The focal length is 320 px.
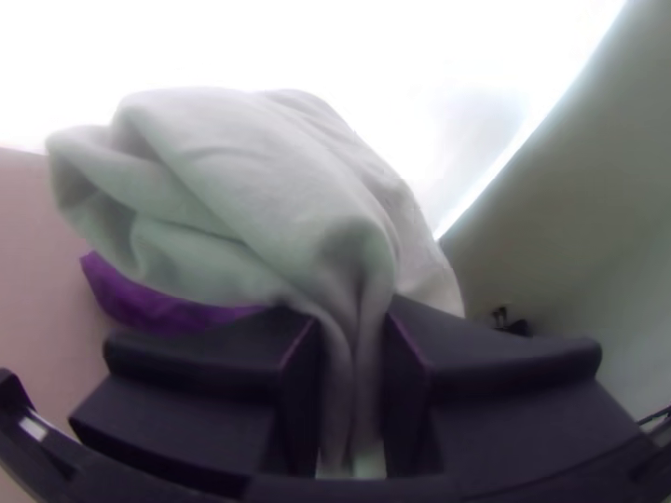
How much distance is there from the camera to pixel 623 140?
452 mm

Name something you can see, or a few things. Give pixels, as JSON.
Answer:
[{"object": "white cloth", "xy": [232, 177]}]

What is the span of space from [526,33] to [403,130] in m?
0.252

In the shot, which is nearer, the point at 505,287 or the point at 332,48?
the point at 332,48

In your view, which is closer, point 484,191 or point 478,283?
point 484,191

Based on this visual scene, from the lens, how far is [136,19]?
287 mm

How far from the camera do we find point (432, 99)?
16.53 inches

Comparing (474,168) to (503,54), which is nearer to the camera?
(503,54)

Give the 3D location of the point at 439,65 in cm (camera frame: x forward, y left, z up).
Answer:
(37.4, -14.4, 25.7)

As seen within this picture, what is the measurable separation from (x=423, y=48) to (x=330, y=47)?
0.127 metres

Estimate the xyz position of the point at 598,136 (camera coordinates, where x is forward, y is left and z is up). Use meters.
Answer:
(0.455, -0.536, 0.217)

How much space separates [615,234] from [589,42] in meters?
0.742

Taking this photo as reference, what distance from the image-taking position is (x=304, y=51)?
0.361 meters

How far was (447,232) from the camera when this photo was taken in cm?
68.3

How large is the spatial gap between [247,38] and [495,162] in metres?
0.466

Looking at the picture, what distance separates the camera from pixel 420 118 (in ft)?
1.471

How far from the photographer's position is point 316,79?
0.395 m

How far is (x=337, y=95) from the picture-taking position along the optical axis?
417 mm
